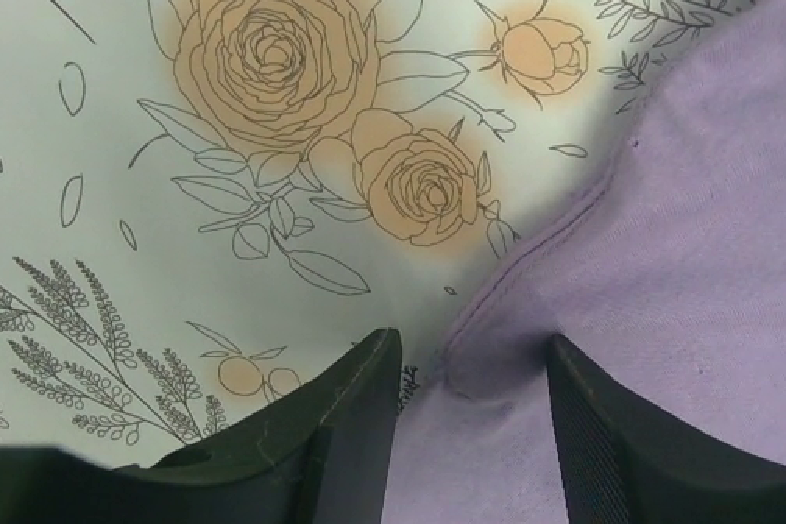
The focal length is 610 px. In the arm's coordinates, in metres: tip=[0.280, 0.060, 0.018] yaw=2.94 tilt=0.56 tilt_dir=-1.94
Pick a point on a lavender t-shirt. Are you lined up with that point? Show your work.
Lavender t-shirt: at (768, 286)
Spot straight below the gripper: (467, 342)
Gap right in the image ≈ 0.075 m
Gap up in the image ≈ 0.012 m
Image right, in the arm's axes = (cos(yaw), sin(yaw)) = (cos(2.94), sin(2.94)) = (-0.980, 0.200)
Image up, in the arm's axes = (-sin(yaw), cos(yaw)) = (-0.200, -0.980)
Move = gap right × image right + gap up × image up = 0.075 × (-0.980, 0.200) + 0.012 × (-0.200, -0.980) = (-0.076, 0.003) m
New position = tip + move = (0.280, 0.060) + (-0.076, 0.003) = (0.204, 0.063) m
Length of the move = √((-0.076)² + 0.003²) = 0.076 m
Lined up (within 0.02 m)? 0.076 ≥ 0.02, so no
